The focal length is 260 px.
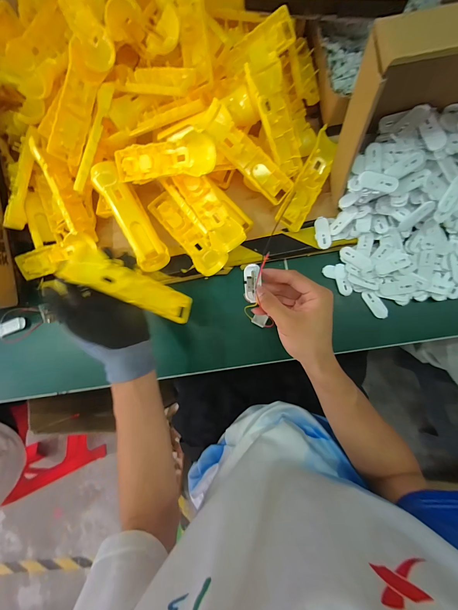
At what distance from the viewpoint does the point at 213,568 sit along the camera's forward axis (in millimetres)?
230

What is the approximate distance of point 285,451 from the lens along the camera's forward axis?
410 mm

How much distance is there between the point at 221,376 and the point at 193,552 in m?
0.311

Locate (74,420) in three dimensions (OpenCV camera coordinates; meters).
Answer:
(-0.446, 0.335, 0.757)

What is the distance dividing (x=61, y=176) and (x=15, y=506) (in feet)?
4.998

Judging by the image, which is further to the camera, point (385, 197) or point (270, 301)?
point (385, 197)

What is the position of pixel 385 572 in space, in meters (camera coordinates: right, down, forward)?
(0.128, 0.219, 0.214)

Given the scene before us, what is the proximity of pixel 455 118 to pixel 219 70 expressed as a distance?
1.057ft

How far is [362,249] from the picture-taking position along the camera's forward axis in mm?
396

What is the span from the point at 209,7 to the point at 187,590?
689 mm

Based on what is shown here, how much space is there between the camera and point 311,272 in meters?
0.422

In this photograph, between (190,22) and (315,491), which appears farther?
(190,22)

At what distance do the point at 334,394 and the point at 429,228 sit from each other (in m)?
0.275

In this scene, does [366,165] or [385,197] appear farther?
[385,197]

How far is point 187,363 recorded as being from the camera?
1.418 ft

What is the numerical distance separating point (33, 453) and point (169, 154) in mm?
1469

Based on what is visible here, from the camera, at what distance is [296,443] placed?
16.68 inches

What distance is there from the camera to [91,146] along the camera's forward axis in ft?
1.288

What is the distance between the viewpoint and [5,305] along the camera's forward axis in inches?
16.85

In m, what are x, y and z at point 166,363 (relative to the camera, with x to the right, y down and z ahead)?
(-0.104, 0.097, 0.434)

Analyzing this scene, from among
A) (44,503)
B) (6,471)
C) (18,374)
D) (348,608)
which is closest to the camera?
(348,608)

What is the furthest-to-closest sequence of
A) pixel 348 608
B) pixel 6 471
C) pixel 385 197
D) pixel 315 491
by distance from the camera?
1. pixel 6 471
2. pixel 385 197
3. pixel 315 491
4. pixel 348 608

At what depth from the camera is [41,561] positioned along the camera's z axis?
1181 millimetres
